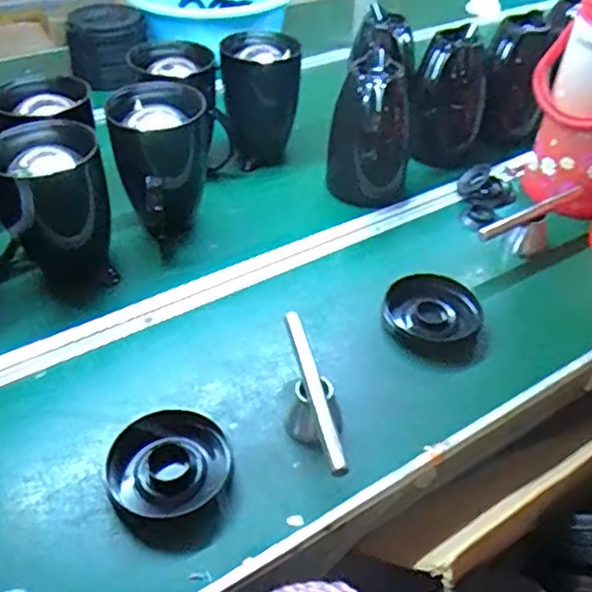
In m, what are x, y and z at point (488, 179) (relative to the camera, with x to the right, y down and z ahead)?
(0.311, -0.187, 1.022)

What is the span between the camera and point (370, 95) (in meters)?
0.905

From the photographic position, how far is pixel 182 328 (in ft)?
2.599

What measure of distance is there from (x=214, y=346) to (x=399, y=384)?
229 mm

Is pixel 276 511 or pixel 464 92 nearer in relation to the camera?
pixel 276 511

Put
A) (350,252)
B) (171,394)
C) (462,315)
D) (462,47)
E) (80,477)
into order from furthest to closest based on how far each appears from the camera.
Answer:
1. (462,47)
2. (350,252)
3. (462,315)
4. (171,394)
5. (80,477)

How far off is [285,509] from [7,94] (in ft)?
2.224

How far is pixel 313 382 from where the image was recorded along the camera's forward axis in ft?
2.122

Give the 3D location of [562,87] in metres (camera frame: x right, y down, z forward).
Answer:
(0.392, -0.306, 0.932)

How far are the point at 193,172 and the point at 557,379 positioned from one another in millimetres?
550

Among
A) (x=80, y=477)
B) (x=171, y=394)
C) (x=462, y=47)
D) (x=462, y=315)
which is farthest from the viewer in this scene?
(x=462, y=47)

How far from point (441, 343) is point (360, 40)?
0.605 meters

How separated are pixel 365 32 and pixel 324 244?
42.3 centimetres

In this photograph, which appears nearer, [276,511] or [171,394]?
[276,511]

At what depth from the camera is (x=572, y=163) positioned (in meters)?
0.950

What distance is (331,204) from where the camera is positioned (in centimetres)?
99.0

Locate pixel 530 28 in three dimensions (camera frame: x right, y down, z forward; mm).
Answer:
(395, -451, 1070)

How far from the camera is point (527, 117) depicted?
1.150 m

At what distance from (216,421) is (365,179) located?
47.1cm

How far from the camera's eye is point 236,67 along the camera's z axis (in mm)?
1079

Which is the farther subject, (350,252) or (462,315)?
(350,252)

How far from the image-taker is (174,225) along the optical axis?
0.897 metres

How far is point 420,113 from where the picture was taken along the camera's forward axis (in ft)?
3.377
